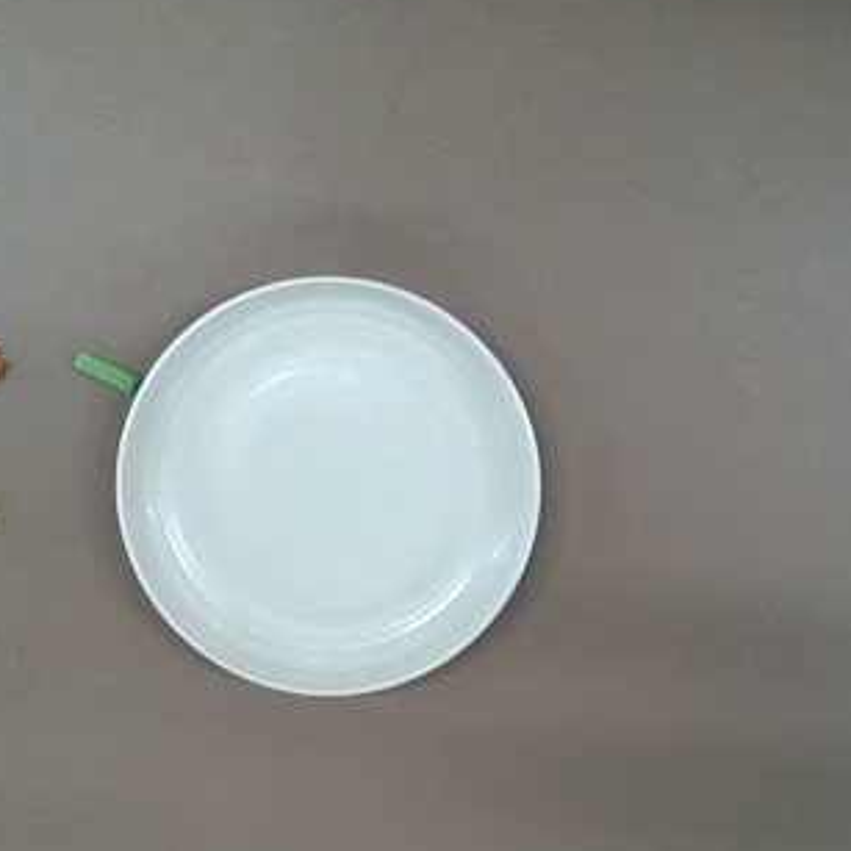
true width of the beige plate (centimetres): 19.9
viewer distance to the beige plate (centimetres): 52.1
